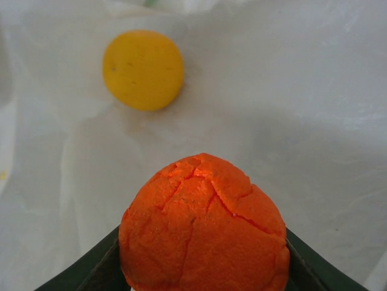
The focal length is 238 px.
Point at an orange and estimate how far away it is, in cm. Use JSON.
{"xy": [203, 229], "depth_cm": 7.1}
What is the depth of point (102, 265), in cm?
6.4
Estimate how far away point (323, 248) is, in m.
0.140
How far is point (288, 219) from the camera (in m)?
0.156
